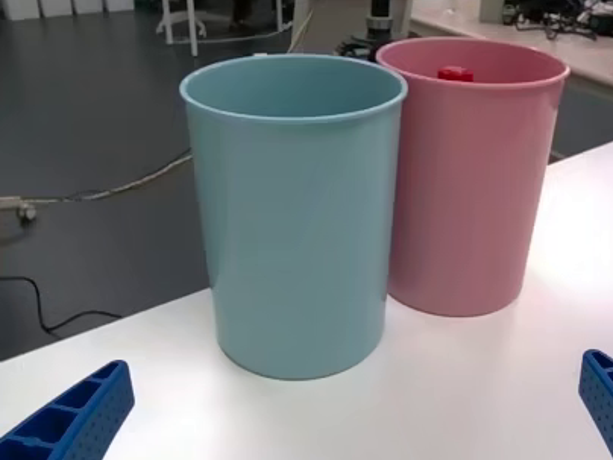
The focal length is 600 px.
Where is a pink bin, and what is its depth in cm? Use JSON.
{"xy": [465, 170], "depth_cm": 47.8}
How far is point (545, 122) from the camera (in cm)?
48.3
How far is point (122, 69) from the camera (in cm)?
462.3
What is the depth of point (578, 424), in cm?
44.2
